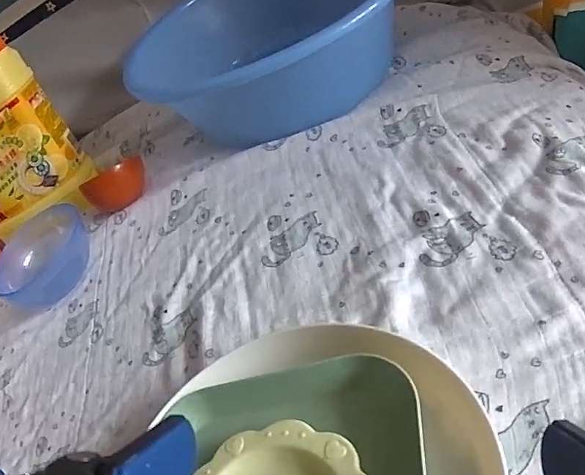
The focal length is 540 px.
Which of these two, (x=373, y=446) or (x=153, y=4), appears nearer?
(x=373, y=446)

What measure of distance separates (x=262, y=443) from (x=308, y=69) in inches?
10.59

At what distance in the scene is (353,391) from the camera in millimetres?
239

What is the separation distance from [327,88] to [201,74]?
199 millimetres

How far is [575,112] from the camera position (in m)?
0.342

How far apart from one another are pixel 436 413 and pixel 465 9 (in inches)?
18.39

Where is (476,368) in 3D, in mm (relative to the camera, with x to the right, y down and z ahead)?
(83, 59, 232)

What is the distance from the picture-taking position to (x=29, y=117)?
0.492m

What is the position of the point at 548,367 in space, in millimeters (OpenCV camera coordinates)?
(113, 57, 217)

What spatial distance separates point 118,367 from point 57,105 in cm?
42.0

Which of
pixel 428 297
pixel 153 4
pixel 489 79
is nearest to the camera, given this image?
pixel 428 297

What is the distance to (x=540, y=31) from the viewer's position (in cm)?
49.8

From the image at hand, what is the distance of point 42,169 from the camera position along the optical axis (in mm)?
521

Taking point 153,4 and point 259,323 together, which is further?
point 153,4

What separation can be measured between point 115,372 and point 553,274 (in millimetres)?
280

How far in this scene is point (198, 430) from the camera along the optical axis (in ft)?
0.876

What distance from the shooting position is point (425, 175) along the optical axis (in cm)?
35.2

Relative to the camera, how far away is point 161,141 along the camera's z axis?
22.06 inches

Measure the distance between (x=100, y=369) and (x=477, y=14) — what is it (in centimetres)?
48.0

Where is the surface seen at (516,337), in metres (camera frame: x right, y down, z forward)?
(0.104, 0.046, 0.235)

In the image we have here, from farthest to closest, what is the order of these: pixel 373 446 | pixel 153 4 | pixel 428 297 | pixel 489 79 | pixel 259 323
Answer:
pixel 153 4 > pixel 489 79 > pixel 259 323 > pixel 428 297 > pixel 373 446

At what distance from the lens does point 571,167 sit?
29.5cm

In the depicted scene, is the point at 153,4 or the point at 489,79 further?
the point at 153,4
